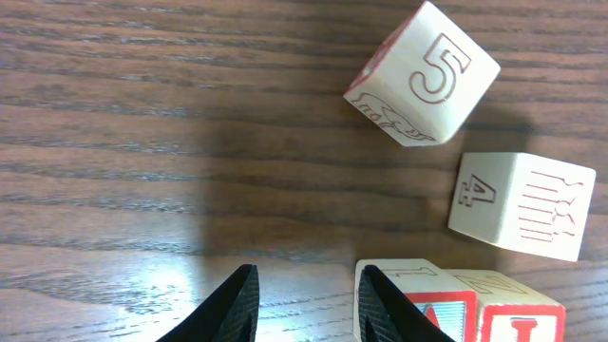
### State the distance between the gripper fingertips and the block near x=522, y=193. Use centimeters. Roughly is fine.
7cm

